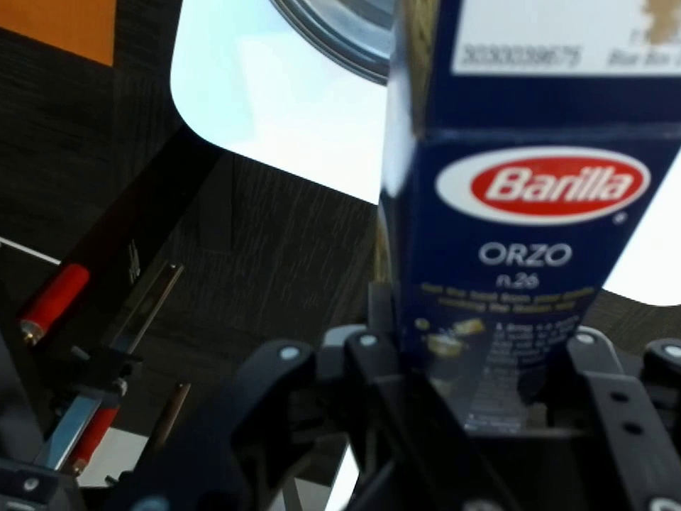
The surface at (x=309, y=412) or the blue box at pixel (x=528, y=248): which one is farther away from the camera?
the surface at (x=309, y=412)
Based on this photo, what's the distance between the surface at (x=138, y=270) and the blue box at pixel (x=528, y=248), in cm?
66.5 cm
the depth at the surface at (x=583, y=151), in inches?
2.7 in
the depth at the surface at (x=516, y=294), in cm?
9.4 cm
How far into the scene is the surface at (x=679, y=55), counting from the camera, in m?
0.059 m
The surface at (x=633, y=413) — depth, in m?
0.091 m
